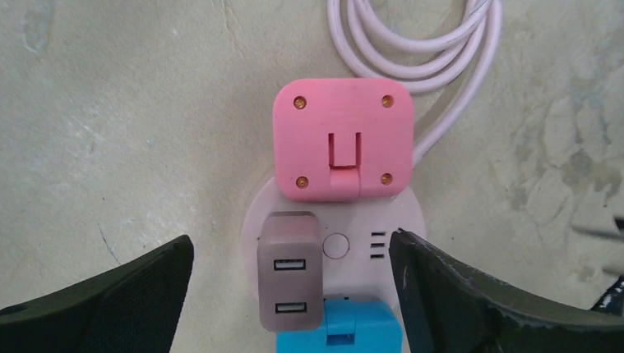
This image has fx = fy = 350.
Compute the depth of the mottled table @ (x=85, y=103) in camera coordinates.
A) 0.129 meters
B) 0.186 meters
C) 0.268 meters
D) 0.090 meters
B
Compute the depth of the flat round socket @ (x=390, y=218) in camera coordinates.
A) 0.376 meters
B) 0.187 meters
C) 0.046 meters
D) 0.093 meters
B
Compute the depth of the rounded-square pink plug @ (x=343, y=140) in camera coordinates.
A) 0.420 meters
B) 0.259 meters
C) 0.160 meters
C
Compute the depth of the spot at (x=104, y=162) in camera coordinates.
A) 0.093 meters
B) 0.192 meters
B
